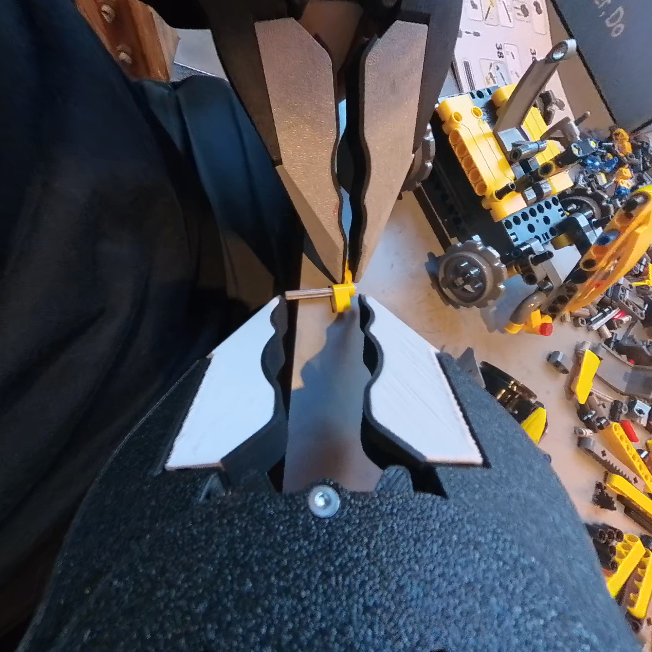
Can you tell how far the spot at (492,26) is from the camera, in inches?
Maybe 9.0 inches.
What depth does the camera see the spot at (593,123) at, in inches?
I'd estimate 10.3 inches.
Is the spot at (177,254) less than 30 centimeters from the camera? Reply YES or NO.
YES
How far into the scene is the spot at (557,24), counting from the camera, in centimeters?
Approximately 27.6 centimeters.
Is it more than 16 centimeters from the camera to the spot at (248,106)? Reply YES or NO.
NO
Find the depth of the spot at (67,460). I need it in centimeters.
About 9.7 centimeters from the camera.
